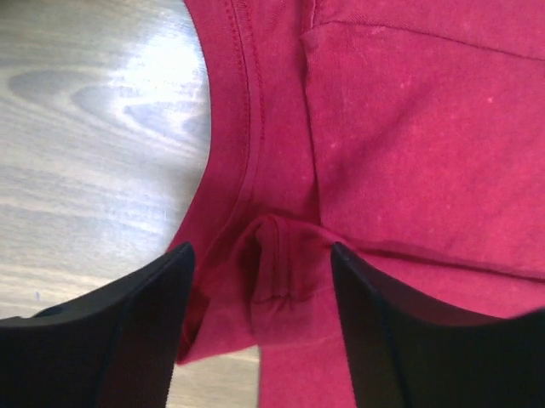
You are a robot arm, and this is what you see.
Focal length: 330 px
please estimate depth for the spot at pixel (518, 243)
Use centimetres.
19.4cm
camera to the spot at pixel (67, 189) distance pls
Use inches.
6.4in
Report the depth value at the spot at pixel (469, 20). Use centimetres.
15.9cm
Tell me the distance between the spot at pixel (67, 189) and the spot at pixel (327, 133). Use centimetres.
13.1cm
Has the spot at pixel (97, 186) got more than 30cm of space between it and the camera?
No
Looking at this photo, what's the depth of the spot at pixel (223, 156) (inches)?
6.4in
